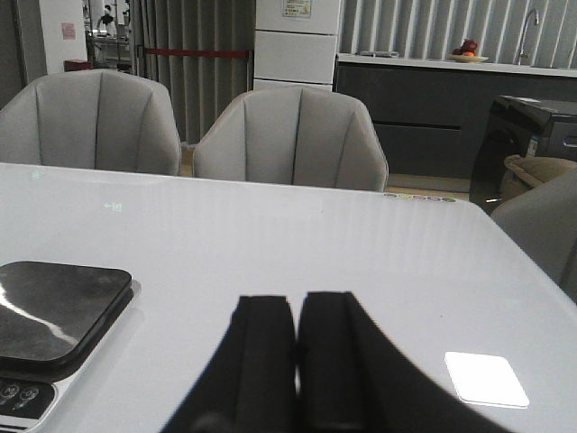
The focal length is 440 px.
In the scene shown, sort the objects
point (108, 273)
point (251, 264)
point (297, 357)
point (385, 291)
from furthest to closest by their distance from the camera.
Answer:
1. point (251, 264)
2. point (385, 291)
3. point (108, 273)
4. point (297, 357)

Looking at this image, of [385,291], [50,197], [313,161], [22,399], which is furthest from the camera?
[313,161]

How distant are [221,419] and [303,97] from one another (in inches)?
45.74

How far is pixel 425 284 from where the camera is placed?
0.56 m

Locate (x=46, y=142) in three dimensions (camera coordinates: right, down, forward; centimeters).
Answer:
(-61.9, -16.3, 115.7)

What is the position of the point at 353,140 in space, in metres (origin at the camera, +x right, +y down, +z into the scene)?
(0.169, -0.164, 1.106)

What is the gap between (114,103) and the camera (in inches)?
46.19

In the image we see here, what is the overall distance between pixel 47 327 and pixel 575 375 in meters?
0.48

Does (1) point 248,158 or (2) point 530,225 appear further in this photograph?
(1) point 248,158

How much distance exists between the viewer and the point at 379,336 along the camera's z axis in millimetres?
95

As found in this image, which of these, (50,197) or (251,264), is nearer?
(251,264)

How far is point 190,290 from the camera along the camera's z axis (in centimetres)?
50.9

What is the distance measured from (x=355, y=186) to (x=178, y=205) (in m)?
0.50

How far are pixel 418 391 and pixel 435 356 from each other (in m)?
0.39

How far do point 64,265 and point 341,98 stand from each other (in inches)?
34.32

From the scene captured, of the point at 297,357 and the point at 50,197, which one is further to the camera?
the point at 50,197

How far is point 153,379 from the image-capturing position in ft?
1.24

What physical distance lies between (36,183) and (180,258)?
1.326 ft

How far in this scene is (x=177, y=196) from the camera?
80.0 centimetres

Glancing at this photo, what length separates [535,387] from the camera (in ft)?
1.32

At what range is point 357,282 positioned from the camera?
55.4cm

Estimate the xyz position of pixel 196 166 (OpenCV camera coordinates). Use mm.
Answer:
(-224, -99, 1103)

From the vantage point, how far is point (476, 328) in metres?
0.48
